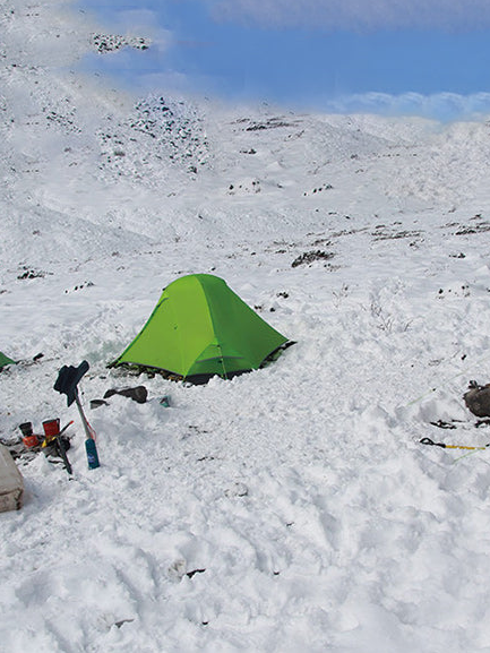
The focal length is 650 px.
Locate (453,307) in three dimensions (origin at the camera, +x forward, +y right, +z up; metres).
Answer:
(12.60, 4.13, 0.38)

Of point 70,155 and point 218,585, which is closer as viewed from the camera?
point 218,585

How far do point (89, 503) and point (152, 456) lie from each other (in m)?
1.16

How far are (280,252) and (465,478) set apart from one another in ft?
56.6

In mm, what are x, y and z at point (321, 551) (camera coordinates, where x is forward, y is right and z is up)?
(5913, 688, -1944)

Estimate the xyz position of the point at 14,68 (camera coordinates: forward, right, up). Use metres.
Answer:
(52.61, -18.85, 21.15)

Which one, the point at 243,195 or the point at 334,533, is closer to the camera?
the point at 334,533

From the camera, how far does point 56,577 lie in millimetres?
5693

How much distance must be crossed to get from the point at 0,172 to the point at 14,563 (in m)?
36.4

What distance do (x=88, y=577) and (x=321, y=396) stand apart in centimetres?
453

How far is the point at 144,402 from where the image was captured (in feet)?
31.0

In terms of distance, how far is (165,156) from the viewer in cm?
4352

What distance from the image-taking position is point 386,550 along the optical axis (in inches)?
230

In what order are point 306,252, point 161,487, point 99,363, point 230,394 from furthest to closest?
1. point 306,252
2. point 99,363
3. point 230,394
4. point 161,487

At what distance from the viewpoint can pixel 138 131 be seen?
47185mm

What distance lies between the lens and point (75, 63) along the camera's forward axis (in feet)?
180

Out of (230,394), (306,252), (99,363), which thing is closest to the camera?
(230,394)

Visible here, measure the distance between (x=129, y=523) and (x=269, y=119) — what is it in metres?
53.3

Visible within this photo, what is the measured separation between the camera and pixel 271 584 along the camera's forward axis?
18.2ft

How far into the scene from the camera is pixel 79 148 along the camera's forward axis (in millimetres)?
43263

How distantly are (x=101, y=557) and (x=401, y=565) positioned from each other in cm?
255

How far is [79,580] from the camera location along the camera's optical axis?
5669 millimetres

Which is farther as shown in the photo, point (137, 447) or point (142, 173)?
point (142, 173)
